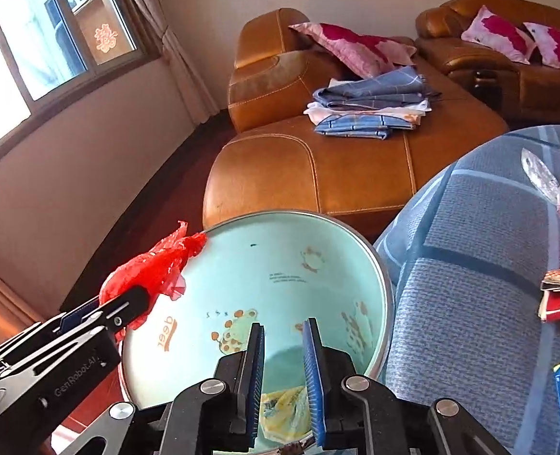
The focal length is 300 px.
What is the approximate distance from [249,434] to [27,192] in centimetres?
154.5

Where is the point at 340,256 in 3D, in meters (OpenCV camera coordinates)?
(0.053, 0.025, 0.258)

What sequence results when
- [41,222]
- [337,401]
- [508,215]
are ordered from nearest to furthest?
[337,401] → [508,215] → [41,222]

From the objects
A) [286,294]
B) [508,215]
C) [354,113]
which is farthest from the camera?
[354,113]

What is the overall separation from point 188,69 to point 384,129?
80.86 inches

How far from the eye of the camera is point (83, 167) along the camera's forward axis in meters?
1.368

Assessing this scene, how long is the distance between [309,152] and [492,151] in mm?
618

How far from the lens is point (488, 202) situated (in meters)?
0.187

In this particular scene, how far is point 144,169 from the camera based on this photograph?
72.36 inches

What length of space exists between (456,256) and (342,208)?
57.2 centimetres

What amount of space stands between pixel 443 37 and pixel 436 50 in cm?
28.5

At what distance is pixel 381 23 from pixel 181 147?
191.0 cm

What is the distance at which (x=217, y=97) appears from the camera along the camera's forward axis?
251.3cm

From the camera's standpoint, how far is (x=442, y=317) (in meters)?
0.138

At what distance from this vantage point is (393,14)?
1800 mm

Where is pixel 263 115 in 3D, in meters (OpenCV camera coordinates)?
(-0.063, -0.429, 1.082)

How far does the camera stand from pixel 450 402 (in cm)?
6.1

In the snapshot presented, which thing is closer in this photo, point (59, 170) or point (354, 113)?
point (354, 113)

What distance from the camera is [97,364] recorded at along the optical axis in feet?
0.307

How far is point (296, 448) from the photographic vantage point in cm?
12.0

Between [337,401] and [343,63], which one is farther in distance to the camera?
[343,63]

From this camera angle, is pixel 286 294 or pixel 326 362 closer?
pixel 326 362

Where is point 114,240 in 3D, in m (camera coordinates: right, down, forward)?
(-0.955, 0.058, 1.525)
